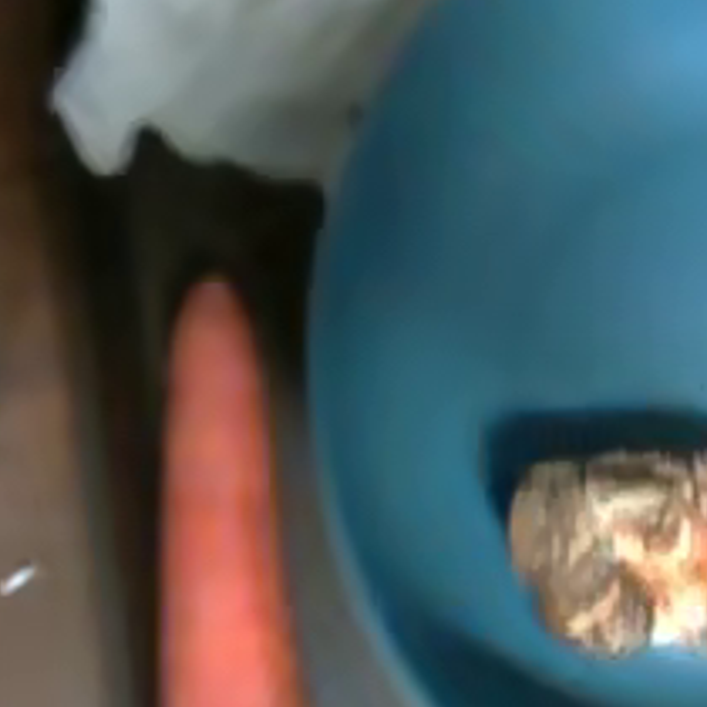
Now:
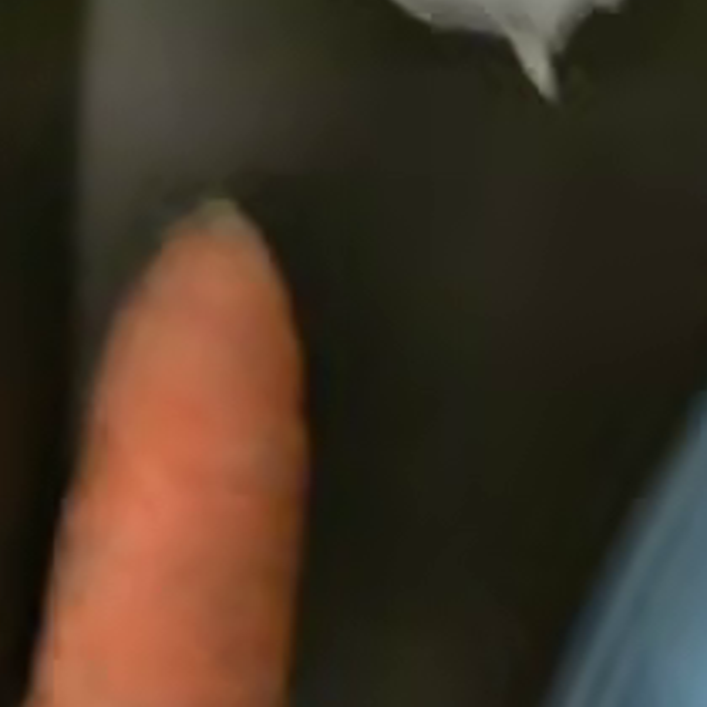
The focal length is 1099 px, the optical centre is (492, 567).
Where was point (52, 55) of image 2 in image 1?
[119, 230]
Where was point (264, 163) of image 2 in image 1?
[220, 258]
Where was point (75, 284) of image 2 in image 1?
[146, 326]
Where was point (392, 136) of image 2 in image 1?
[274, 235]
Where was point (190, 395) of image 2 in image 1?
[212, 352]
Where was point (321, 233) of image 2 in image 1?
[251, 283]
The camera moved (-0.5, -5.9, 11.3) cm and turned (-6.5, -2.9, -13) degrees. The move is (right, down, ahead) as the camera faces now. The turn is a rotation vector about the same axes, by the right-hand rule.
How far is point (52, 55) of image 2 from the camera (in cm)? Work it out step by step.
Same point in image 1: (119, 230)
Lens distortion: small
Without the rotation = (119, 230) rotated by (6.5, 2.9, 13) degrees = (266, 22)
Parallax in x = 266 - 52 = 214 px
Pixels from centre = 266 - 492 = -226 px
Depth = (focal length * move right - pixels from centre * move ahead) / parallax = (1099 * (-0.5) - (-226) * 11.3) / 214 = (-549.5 - (-2553.8)) / 214 = 2004.3 / 214 = 9.4 cm
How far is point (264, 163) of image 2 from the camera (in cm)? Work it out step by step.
Same point in image 1: (220, 258)
Lens distortion: small
Without the rotation = (220, 258) rotated by (6.5, 2.9, 13) degrees = (361, 73)
Parallax in x = 361 - 264 = 97 px
Pixels from centre = 361 - 492 = -131 px
Depth = (focal length * move right - pixels from centre * move ahead) / parallax = (1099 * (-0.5) - (-131) * 11.3) / 97 = (-549.5 - (-1480.3)) / 97 = 930.8 / 97 = 9.6 cm
